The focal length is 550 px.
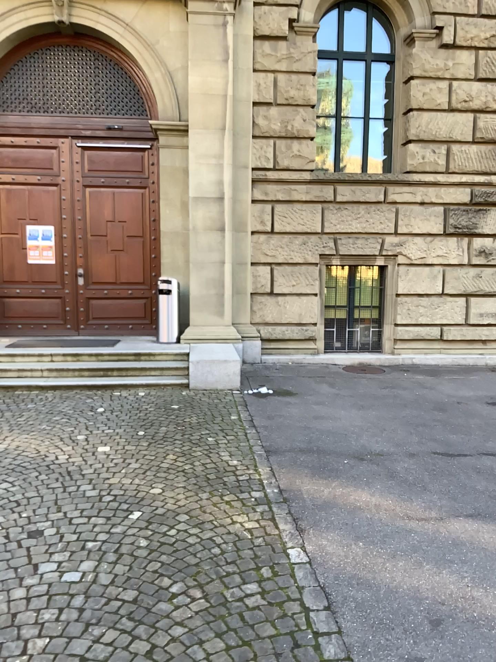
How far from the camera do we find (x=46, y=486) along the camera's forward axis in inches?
160

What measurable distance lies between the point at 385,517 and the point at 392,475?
76 cm

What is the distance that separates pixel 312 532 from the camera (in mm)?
3426

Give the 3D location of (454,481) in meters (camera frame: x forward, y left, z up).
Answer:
(4.25, -1.60, -1.21)

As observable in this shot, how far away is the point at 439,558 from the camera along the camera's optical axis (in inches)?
124

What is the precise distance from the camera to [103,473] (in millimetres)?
4316

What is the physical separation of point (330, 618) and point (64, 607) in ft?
4.25

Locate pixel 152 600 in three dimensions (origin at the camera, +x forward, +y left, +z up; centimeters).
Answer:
(275, 47, -138)

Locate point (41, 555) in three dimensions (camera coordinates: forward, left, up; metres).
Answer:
(3.14, 1.18, -1.33)

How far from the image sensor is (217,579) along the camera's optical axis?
9.60 ft

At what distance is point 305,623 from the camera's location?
8.46ft

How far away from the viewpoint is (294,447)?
4.98 m

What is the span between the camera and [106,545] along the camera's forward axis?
3256 millimetres

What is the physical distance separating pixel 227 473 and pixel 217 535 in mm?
1000

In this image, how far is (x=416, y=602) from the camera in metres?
2.74
